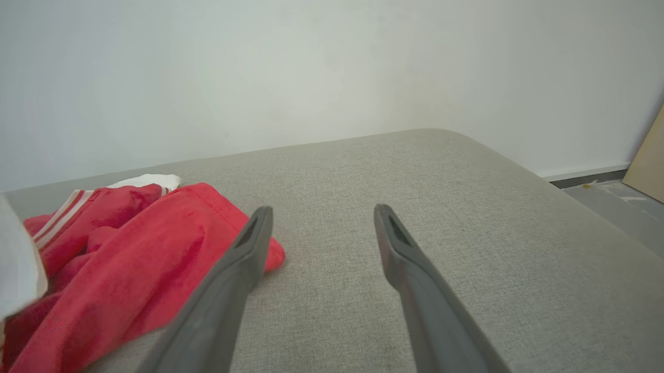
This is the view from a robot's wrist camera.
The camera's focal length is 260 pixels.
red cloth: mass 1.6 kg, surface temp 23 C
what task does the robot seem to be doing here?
handling or folding cloth
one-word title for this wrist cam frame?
Laundry
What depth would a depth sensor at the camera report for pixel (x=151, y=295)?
About 177 mm
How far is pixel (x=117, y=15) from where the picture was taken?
About 461 mm
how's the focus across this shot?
The gripper fingers up close look a bit soft, while the surface behind them is fairly clear.
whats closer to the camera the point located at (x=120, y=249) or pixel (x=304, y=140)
The point located at (x=120, y=249)
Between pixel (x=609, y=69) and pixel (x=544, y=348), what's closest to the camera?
Pixel (x=544, y=348)
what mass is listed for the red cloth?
1.6 kg
